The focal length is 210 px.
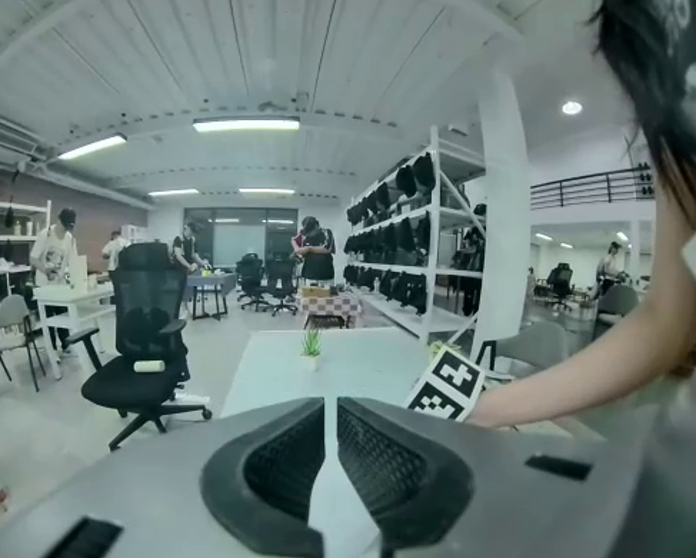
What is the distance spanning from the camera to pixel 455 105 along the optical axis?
1.93m

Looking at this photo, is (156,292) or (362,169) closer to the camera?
(156,292)

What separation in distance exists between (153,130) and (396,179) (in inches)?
121.96

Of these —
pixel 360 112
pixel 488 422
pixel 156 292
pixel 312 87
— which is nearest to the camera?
pixel 488 422

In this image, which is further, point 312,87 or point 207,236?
point 207,236

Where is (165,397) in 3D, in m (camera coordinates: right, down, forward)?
(-0.876, 0.571, 0.744)

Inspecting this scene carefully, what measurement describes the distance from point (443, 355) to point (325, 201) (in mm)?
5134

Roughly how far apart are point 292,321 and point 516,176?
3453 millimetres

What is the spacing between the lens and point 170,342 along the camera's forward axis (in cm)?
104.1

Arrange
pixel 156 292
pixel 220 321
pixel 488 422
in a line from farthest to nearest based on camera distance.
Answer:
pixel 220 321
pixel 156 292
pixel 488 422

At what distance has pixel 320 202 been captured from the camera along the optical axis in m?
4.94

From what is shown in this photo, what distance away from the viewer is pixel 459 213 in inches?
56.07

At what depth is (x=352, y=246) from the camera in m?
2.90

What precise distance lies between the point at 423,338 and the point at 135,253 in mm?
1990

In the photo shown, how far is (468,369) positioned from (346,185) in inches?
203.43

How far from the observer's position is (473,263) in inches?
61.80

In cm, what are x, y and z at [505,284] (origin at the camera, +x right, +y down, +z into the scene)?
(110.6, 2.6, 135.8)

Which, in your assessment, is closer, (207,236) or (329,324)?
(329,324)

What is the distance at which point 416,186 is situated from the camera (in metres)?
1.57

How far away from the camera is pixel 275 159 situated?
3.67 metres

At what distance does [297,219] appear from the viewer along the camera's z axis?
485.6cm

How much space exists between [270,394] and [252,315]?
3647 mm

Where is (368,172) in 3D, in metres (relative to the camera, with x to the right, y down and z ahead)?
(0.443, -2.229, 4.289)
